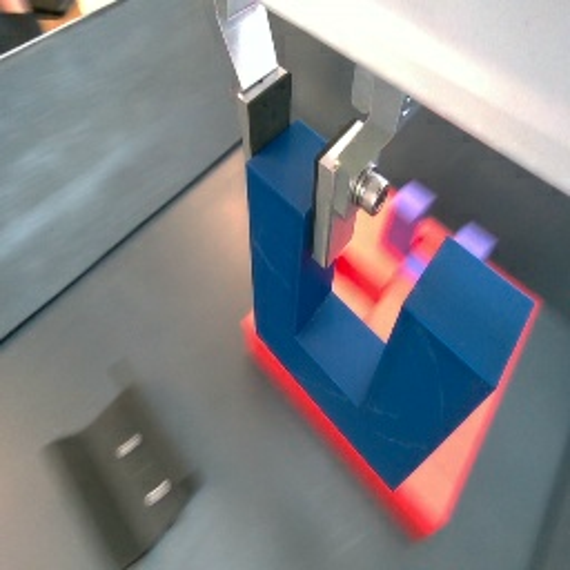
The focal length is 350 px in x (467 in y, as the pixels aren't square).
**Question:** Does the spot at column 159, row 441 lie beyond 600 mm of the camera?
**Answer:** no

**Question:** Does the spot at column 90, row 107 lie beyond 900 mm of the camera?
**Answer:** no

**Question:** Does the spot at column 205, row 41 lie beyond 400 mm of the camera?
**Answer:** yes

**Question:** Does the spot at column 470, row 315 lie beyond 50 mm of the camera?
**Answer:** yes

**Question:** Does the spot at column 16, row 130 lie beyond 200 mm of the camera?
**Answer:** yes

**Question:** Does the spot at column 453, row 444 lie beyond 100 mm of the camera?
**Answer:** yes

